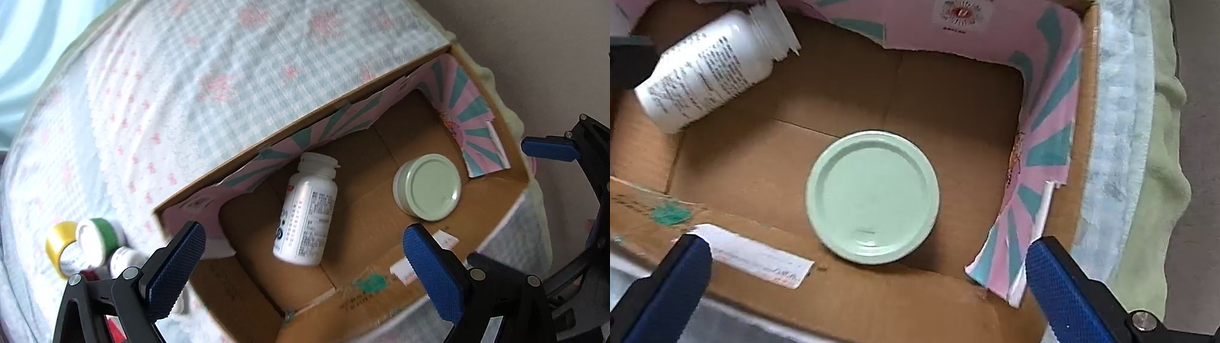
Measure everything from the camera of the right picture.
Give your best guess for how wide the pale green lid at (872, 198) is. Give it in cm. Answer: Around 6.5 cm across.
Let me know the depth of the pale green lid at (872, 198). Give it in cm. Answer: I'd say 17.2 cm.
